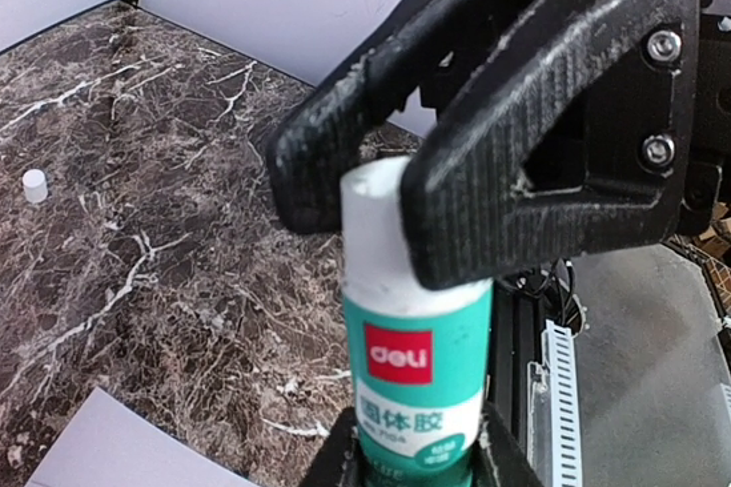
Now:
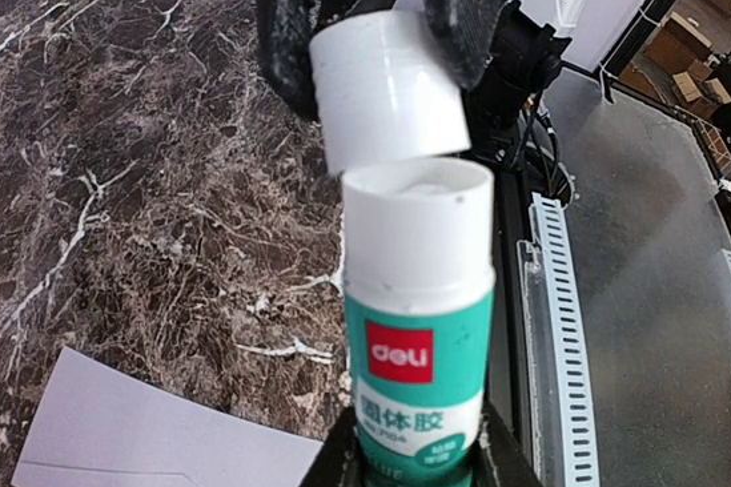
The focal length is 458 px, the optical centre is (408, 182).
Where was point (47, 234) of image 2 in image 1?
[95, 281]
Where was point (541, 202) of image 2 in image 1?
[553, 329]
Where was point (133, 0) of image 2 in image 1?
[200, 80]
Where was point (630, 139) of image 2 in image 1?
[642, 276]
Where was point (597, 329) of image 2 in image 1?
[594, 449]
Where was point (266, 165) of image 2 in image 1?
[309, 262]
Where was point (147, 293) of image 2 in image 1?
[184, 356]
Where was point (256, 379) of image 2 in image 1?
[276, 453]
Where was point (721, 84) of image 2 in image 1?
out of view
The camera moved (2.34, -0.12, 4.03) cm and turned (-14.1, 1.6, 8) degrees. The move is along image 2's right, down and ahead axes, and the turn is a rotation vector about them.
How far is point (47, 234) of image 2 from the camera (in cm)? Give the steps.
Match in image 1: (95, 281)
Lens distortion: too large to triangulate
Depth ≈ 28.2 cm
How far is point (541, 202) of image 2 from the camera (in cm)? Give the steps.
Match in image 1: (553, 329)
Lens distortion: too large to triangulate
Depth ≈ 49.8 cm
